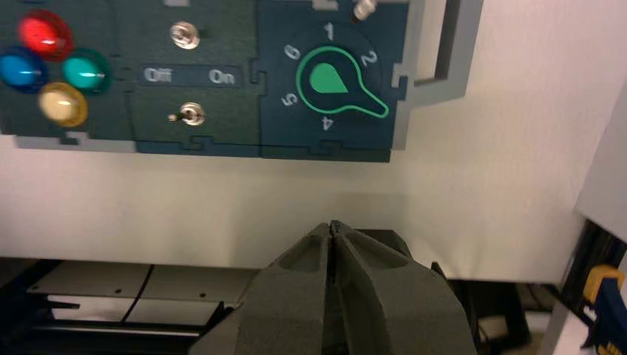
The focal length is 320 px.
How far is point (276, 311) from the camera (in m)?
0.07
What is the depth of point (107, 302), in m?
0.51
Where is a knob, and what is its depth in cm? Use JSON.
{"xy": [330, 80], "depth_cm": 20.0}
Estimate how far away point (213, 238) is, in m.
0.37
